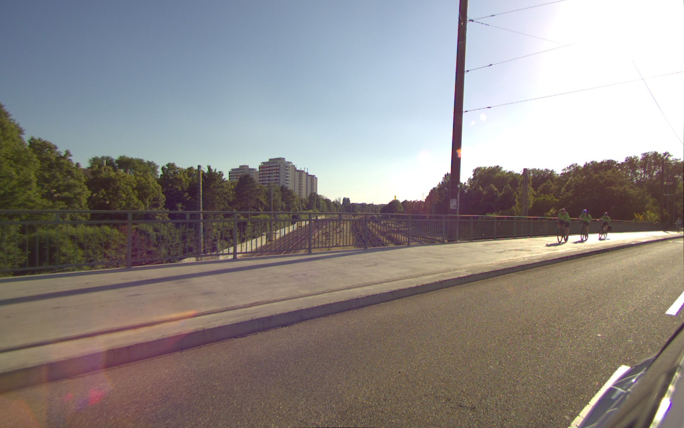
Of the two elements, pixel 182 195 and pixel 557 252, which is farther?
pixel 182 195

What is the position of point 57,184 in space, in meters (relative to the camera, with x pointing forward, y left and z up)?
(42.00, 33.23, 2.85)

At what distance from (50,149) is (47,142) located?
1149mm

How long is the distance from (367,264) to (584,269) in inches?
244

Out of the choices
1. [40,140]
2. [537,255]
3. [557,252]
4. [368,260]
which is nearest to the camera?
[368,260]

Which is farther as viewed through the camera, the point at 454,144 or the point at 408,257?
the point at 454,144

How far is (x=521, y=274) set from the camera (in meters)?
8.79

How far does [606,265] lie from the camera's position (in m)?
10.4

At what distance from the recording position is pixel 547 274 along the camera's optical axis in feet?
28.7

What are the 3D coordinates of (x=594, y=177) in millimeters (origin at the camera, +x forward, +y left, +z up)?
(73346, -53211, 6441)

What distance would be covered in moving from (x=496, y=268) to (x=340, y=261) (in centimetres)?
385

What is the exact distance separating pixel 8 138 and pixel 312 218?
36.8 metres

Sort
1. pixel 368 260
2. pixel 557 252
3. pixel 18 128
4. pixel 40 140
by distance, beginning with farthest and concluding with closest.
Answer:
pixel 40 140 → pixel 18 128 → pixel 557 252 → pixel 368 260

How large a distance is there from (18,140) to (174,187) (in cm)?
3533

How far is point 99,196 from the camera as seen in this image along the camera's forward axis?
50849 mm

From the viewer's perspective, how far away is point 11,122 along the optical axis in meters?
34.3

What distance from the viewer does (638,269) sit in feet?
32.5

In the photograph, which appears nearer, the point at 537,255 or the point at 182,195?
the point at 537,255

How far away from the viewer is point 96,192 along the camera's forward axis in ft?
168

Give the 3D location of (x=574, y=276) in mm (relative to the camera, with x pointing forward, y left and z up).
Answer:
(8523, -5723, -1533)

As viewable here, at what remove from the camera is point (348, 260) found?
9.11 m

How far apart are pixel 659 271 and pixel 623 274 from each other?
147 centimetres

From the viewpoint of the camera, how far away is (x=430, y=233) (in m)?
14.8
